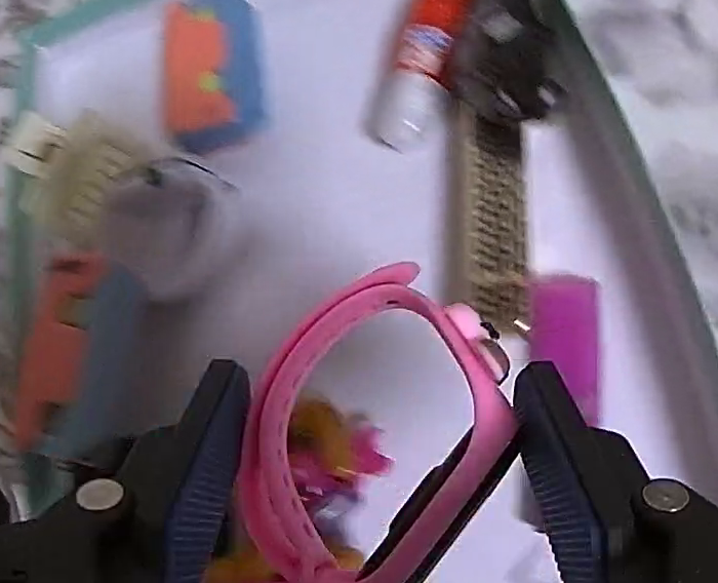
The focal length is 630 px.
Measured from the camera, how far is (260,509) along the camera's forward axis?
0.115 meters

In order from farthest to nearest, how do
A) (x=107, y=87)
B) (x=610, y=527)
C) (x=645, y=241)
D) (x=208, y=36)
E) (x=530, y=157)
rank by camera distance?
(x=107, y=87) → (x=208, y=36) → (x=530, y=157) → (x=645, y=241) → (x=610, y=527)

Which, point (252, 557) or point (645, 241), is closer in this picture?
point (252, 557)

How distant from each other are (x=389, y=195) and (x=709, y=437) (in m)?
0.139

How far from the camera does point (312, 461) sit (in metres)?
0.185

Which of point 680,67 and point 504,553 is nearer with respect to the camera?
point 504,553

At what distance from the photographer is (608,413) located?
7.42 inches

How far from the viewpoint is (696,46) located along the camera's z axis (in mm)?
210

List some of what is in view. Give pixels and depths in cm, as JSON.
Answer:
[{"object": "pink silicone smartwatch", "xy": [415, 410], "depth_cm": 20.4}]

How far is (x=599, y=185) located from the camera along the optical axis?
206mm

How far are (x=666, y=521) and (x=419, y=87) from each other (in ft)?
0.571

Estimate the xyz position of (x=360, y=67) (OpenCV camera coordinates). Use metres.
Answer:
(0.000, -0.089, 0.240)

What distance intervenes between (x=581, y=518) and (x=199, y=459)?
54 mm

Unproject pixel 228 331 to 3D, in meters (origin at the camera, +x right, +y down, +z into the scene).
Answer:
(-0.047, 0.015, 0.227)

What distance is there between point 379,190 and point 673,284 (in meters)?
0.107

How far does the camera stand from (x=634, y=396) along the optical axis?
0.616 ft

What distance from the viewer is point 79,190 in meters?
0.223

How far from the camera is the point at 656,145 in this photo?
0.677 ft
